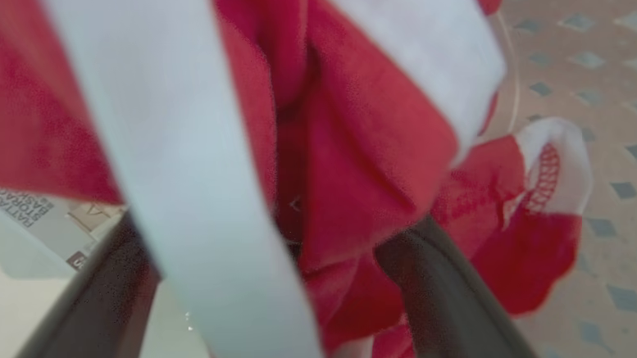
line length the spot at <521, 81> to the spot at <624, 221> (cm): 5
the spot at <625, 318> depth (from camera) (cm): 12
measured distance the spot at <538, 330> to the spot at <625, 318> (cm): 2
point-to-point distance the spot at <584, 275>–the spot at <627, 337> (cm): 2
